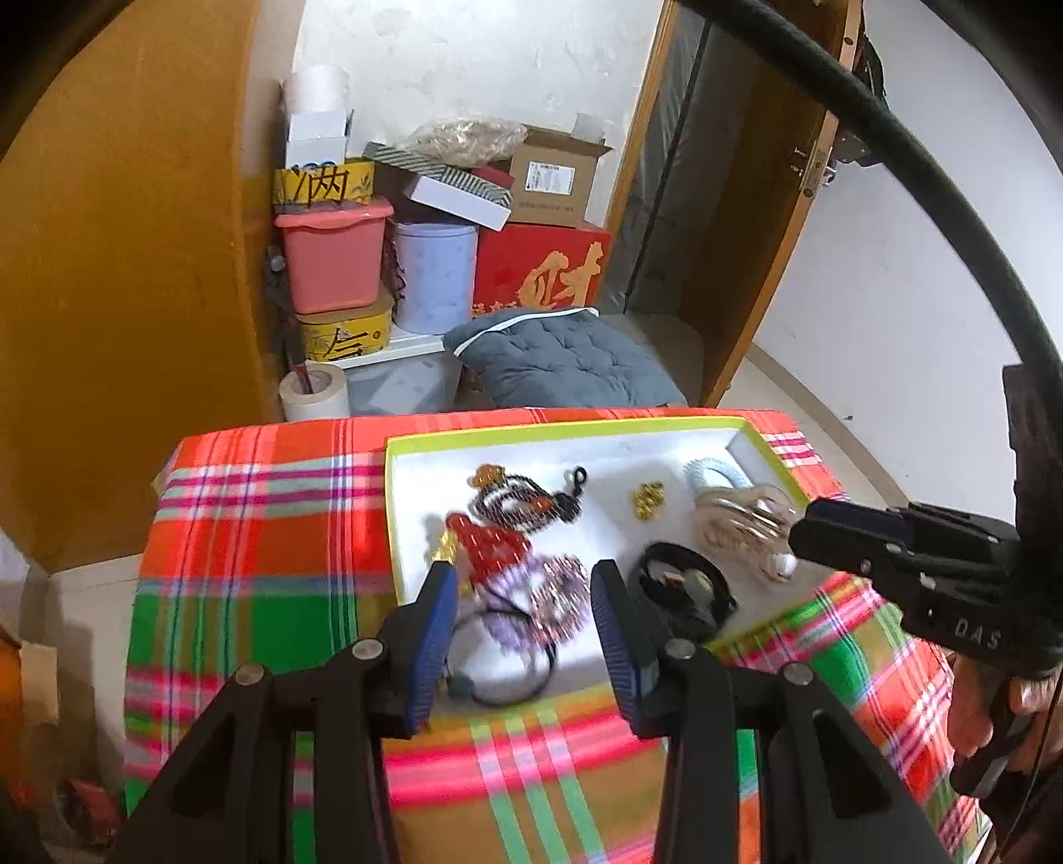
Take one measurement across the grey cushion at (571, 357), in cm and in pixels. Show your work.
Actual size ~ 43.1 cm
Edges: (456, 357), (656, 357)
Apparent size = 656 - 456 = 200 px
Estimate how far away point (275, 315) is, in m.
0.577
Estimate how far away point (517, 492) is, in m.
0.242
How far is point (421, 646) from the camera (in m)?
0.081
